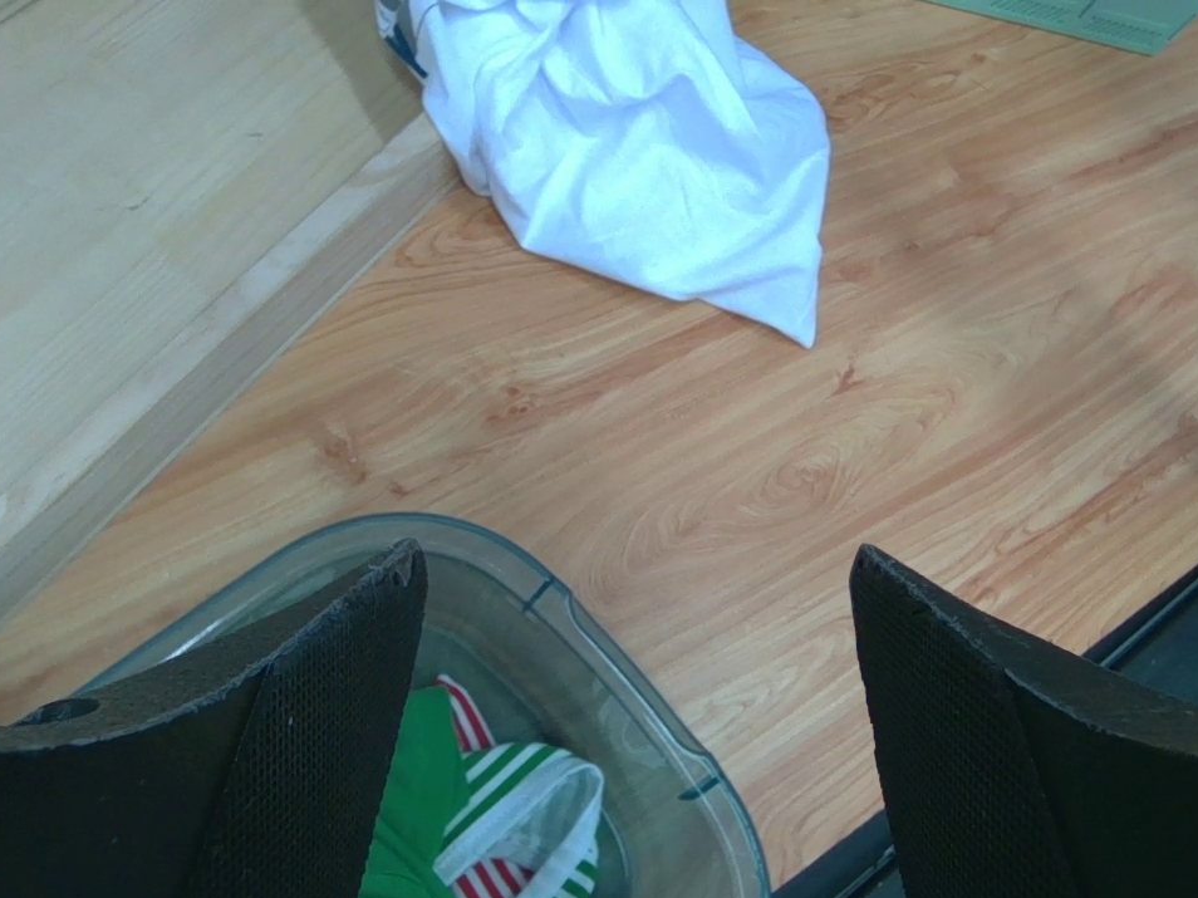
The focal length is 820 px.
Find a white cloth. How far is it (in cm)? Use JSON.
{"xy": [637, 136], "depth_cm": 43.7}
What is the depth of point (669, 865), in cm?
34.0
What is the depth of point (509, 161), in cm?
41.5
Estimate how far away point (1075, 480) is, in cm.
50.1
